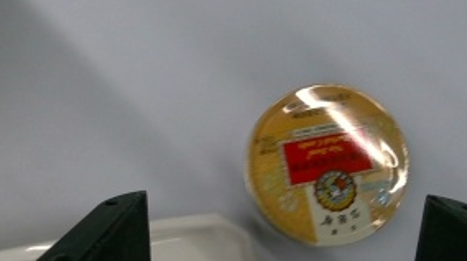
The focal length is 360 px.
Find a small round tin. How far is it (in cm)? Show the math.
Location: (326, 168)
Opposite edges: (270, 107), (385, 222)
Size in the image = √((385 - 270)² + (222 - 107)²) = 163 px
Physical size ≈ 7.0 cm
Depth = focal length · physical size / size in the image = 360 · 7.0 / 163 = 15.5 cm
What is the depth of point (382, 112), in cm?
15.9
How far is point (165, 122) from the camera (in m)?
0.175
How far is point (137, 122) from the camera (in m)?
0.174
